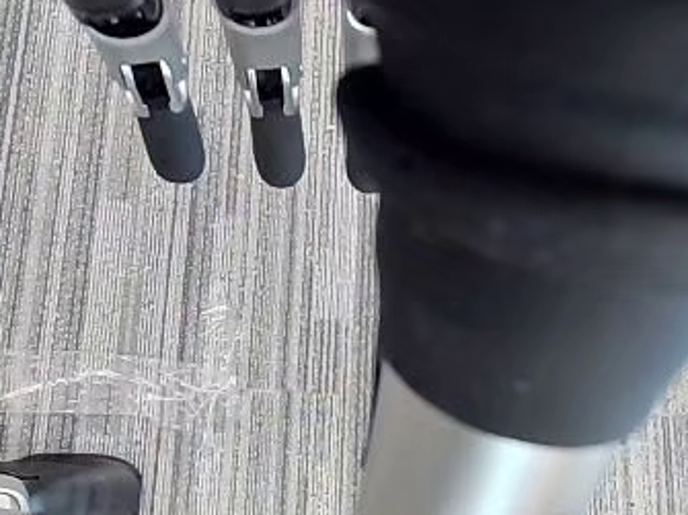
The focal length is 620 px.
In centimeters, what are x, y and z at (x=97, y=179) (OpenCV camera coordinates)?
(-23.0, -7.3, 59.0)

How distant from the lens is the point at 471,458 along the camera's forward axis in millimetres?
69

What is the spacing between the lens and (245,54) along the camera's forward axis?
0.461 feet

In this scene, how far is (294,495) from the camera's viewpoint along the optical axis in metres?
0.589

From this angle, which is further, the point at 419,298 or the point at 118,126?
the point at 118,126

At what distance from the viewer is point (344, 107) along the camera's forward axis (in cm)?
6.3

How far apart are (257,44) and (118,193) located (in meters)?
0.497

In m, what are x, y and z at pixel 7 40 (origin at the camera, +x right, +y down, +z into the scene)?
(-0.311, -0.200, 0.590)

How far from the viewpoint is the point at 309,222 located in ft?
2.144

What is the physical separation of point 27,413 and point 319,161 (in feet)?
1.211

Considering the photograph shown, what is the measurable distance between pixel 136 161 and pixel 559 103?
0.602m

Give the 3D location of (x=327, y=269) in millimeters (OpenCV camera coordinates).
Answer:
(-17, 13, 649)

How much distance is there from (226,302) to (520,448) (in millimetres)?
555

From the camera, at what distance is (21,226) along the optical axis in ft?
1.838

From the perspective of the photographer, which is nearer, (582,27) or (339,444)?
(582,27)

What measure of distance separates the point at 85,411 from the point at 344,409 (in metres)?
0.242

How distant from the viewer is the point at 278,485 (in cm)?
58.6

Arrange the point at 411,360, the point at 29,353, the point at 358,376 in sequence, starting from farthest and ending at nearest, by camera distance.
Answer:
the point at 358,376 → the point at 29,353 → the point at 411,360

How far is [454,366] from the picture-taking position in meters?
0.063

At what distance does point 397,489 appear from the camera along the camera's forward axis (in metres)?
0.079

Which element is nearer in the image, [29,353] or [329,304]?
[29,353]

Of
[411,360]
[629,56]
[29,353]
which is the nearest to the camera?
[629,56]
